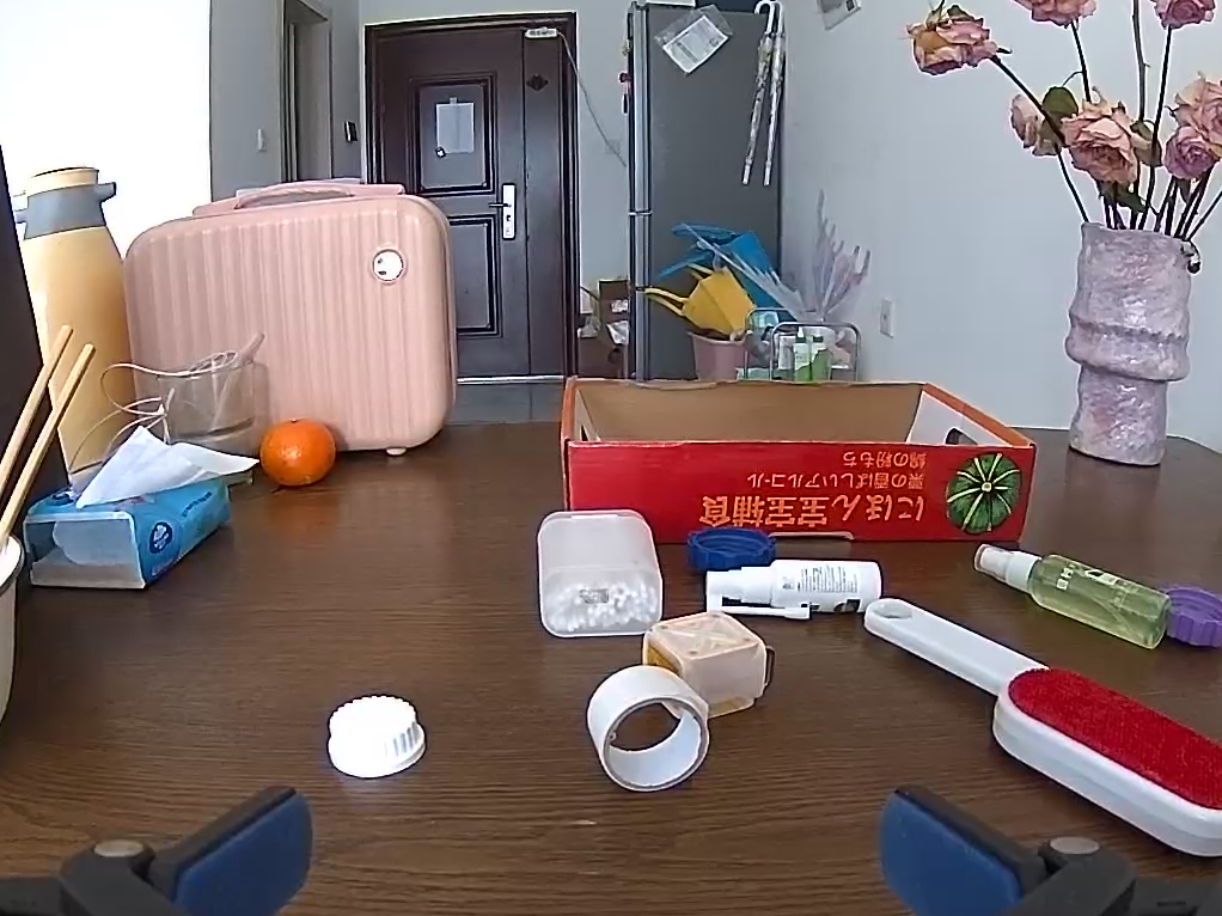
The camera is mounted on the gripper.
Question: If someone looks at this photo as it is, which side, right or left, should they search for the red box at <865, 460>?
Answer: right

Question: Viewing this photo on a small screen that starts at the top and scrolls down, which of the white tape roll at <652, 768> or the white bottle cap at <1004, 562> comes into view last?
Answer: the white tape roll

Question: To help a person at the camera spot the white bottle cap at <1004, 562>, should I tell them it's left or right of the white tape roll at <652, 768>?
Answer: right

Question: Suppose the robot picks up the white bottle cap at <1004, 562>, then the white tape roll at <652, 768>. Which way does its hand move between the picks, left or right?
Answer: left

